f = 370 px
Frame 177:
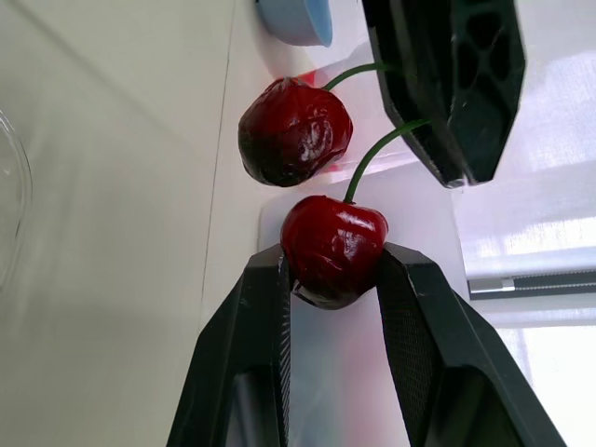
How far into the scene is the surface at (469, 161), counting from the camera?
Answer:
About 9.0 cm.
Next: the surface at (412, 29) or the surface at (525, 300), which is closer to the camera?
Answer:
The surface at (412, 29).
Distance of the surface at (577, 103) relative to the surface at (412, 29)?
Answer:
About 83.1 cm.
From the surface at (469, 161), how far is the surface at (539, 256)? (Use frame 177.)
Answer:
About 77.9 cm.
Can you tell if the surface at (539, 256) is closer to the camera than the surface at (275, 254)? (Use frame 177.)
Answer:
No.
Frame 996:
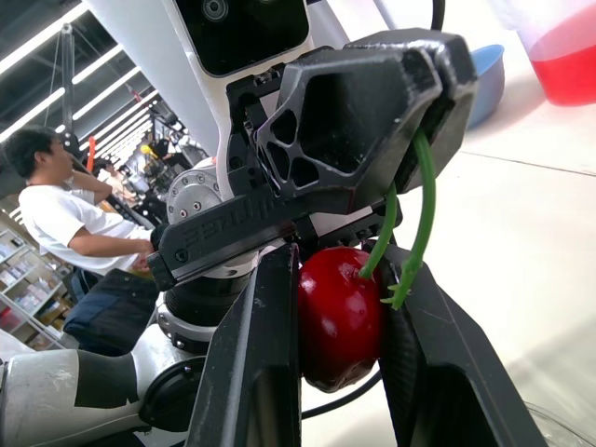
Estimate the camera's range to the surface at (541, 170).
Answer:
About 41.5 cm.
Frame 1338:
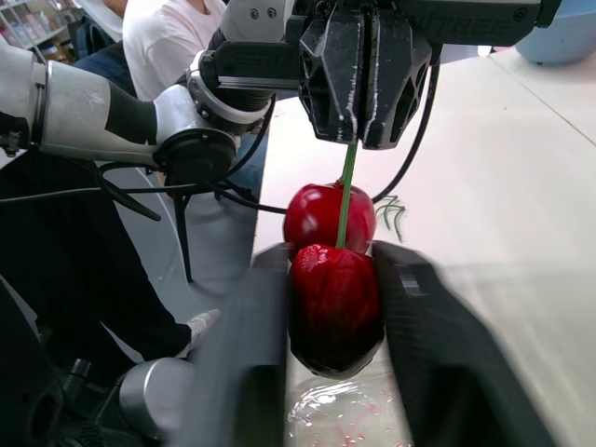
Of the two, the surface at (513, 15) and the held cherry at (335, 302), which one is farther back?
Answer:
The surface at (513, 15).
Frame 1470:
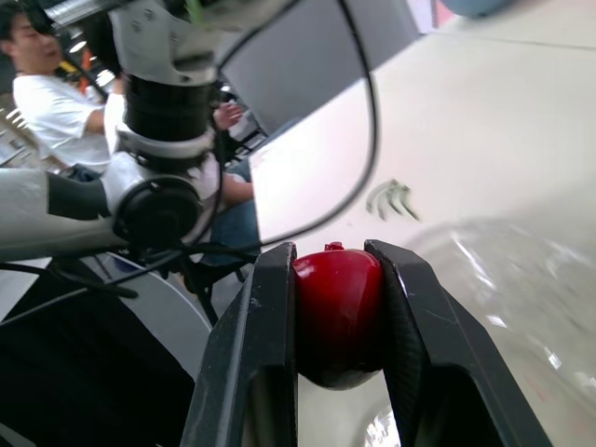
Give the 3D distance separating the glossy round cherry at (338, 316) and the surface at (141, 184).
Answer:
About 22.0 cm.
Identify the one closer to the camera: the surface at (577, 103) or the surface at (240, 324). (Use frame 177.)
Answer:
The surface at (240, 324).
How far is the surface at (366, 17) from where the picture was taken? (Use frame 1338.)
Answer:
About 9.1 cm.
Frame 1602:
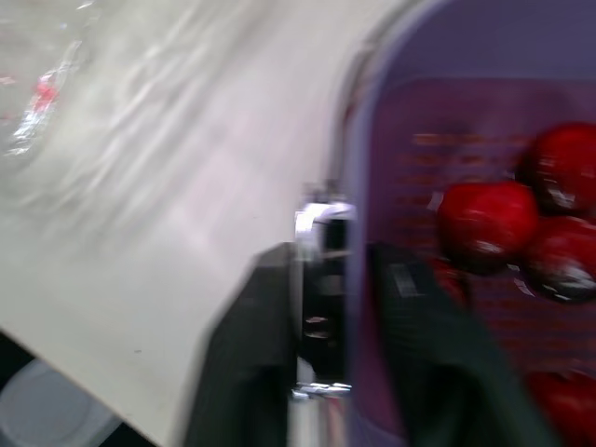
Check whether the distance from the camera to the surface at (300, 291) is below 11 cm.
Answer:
Yes.
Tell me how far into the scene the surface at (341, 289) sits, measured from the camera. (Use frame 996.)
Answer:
About 7.2 cm.
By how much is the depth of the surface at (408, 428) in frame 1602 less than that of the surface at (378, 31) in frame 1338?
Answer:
2.5 cm.
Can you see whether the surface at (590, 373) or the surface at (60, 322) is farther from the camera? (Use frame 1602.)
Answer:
The surface at (60, 322).
